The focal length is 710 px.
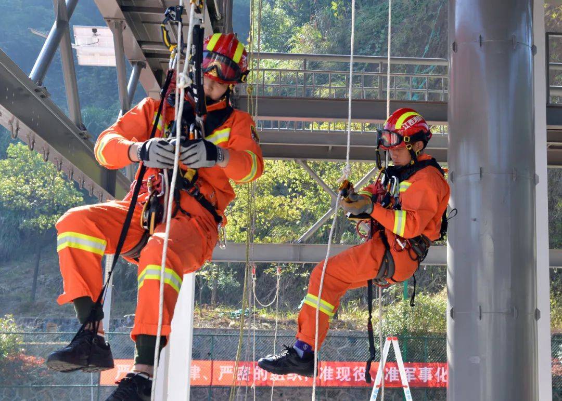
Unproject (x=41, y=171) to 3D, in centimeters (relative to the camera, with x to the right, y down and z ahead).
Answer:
(-1372, -165, 4072)

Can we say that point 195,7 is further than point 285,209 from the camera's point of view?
No

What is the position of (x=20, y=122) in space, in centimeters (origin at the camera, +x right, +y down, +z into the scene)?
(-173, -52, 472)

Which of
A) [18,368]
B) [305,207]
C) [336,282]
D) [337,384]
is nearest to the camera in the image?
[336,282]

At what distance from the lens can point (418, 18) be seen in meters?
36.3

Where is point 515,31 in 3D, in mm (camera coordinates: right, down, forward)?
(1811, -1308, 5492)

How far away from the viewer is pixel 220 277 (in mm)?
33750

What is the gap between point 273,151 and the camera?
10469mm

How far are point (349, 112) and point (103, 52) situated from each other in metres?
6.17

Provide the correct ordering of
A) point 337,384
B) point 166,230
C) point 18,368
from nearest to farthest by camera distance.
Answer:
1. point 166,230
2. point 337,384
3. point 18,368

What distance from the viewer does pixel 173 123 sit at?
376 centimetres

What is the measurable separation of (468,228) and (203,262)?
2532mm

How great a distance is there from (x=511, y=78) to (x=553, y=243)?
25148mm

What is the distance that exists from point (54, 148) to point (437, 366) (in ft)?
49.1

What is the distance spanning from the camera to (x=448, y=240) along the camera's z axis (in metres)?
5.66

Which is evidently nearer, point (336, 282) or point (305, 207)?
point (336, 282)

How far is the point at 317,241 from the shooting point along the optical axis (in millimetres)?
31984

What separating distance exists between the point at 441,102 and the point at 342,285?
4879 millimetres

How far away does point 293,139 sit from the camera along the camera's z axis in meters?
9.77

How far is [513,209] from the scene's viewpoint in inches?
209

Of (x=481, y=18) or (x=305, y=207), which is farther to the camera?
(x=305, y=207)

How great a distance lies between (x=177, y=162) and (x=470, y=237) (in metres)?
3.17

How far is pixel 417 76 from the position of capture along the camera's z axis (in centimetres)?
952
